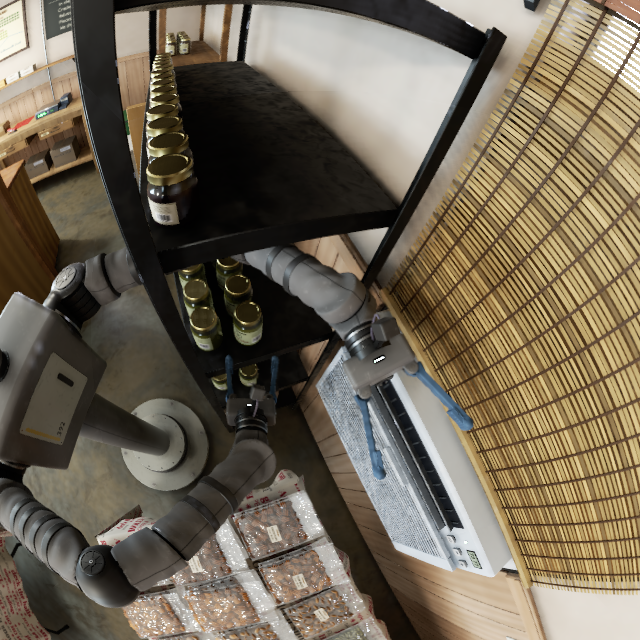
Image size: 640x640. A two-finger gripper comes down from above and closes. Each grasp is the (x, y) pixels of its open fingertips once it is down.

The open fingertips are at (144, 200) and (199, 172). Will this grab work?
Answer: Yes

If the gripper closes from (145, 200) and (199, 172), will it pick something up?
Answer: Yes

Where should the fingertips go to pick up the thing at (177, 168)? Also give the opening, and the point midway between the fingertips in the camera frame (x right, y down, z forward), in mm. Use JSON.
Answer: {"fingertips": [[139, 193], [204, 178]], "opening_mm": 88, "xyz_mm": [-188, -172, 312]}

